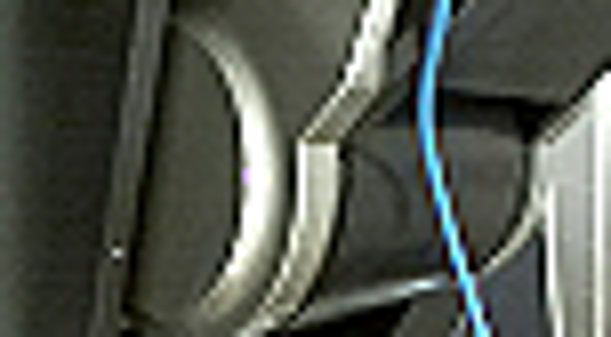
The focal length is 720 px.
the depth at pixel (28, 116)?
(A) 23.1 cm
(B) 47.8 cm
A
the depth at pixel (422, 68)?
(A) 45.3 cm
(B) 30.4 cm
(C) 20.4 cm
C
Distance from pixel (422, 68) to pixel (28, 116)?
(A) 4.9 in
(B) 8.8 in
A
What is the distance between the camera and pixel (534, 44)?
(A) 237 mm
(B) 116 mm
A
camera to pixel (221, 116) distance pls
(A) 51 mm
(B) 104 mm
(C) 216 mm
C
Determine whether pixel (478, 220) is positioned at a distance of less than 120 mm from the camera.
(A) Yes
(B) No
B
